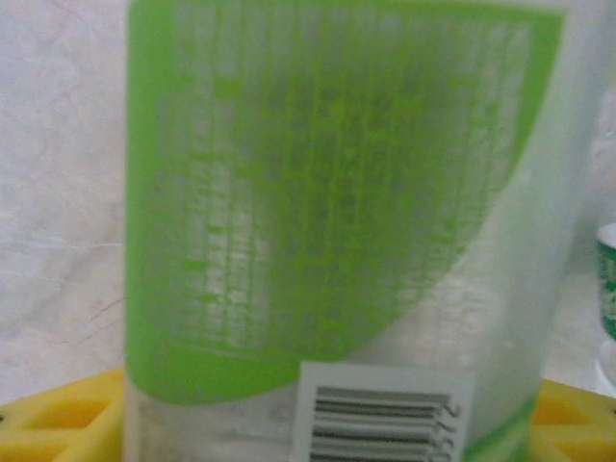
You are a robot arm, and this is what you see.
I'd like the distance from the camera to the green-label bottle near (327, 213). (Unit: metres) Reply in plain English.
The green-label bottle near (327, 213) sits about 0.045 metres away.
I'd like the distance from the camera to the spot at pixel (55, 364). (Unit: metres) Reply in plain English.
The spot at pixel (55, 364) sits about 0.101 metres away.
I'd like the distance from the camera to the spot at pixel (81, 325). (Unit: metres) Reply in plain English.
The spot at pixel (81, 325) sits about 0.099 metres away.
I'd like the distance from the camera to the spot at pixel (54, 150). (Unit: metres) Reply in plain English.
The spot at pixel (54, 150) sits about 0.091 metres away.
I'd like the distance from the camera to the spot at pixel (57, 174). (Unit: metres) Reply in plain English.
The spot at pixel (57, 174) sits about 0.092 metres away.
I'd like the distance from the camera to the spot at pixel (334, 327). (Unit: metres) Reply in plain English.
The spot at pixel (334, 327) sits about 0.047 metres away.
